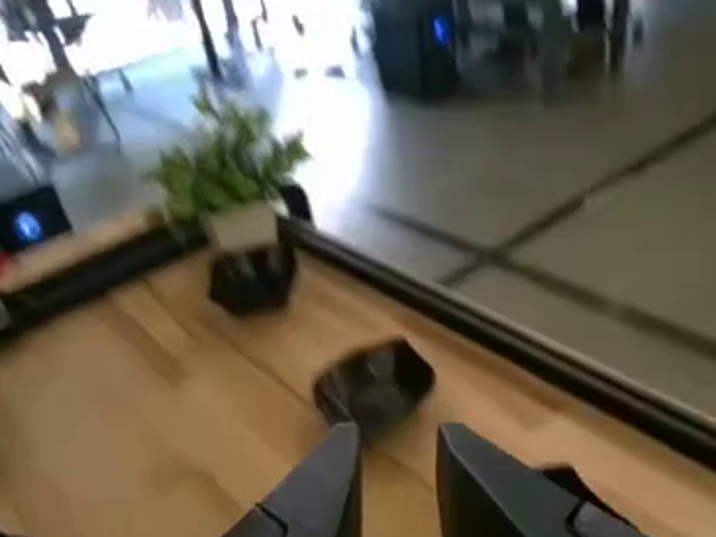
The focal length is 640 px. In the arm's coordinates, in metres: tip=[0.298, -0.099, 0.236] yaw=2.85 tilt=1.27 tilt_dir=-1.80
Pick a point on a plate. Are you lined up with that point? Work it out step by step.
Plate: at (375, 383)
Where the gripper would land if it went straight down: below the picture
Offset right in the picture ~ -0.039 m
Offset up in the picture ~ 0.281 m
Picture right, in the arm's axes = (cos(yaw), sin(yaw)) = (cos(2.85), sin(2.85)) = (-0.958, 0.287)
Picture up, in the arm's axes = (-sin(yaw), cos(yaw)) = (-0.287, -0.958)
Move = offset right * picture right + offset up * picture up = -0.039 * (-0.958, 0.287) + 0.281 * (-0.287, -0.958) = (-0.043, -0.280) m
New position = tip + move = (0.298, -0.099) + (-0.043, -0.280) = (0.255, -0.379) m
Distance to move = sqrt((-0.043)**2 + (-0.280)**2) = 0.283 m
Lined up (within 0.02 m)? 0.283 >= 0.02, so no
